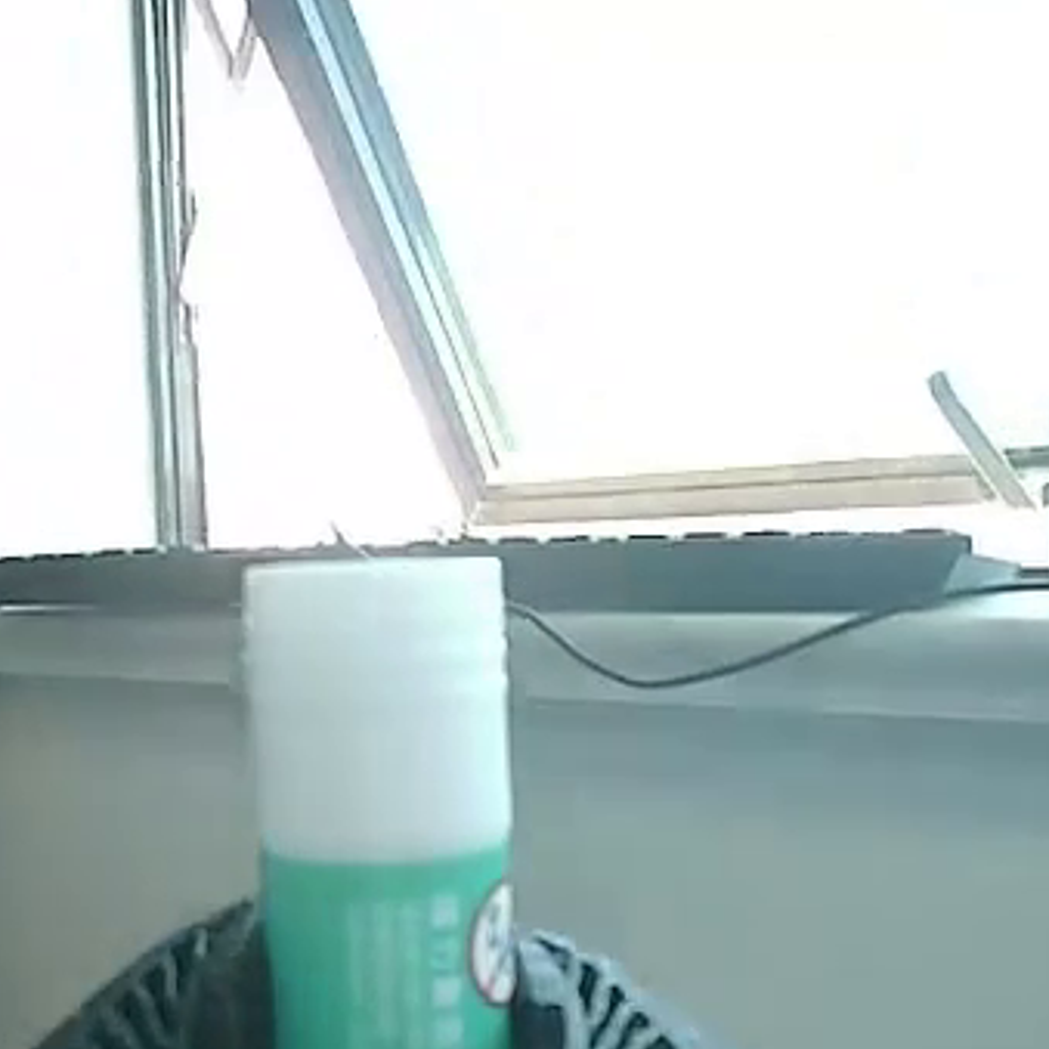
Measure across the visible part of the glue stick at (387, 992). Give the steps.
Physical size ~ 2.0 cm
Endpoints: (274, 996), (512, 989)
Apparent size = sqrt((512 - 274)**2 + (996 - 989)**2) = 238 px
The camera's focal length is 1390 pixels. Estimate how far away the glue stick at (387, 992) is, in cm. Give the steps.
Depth = focal length * physical size / apparent size = 1390 * 2.0 / 238 = 11.7 cm
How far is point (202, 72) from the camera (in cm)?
77.6
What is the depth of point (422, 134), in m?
0.731
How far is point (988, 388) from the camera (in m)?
0.606
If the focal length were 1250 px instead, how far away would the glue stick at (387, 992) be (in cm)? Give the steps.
Depth = focal length * physical size / apparent size = 1250 * 2.0 / 238 = 10.5 cm
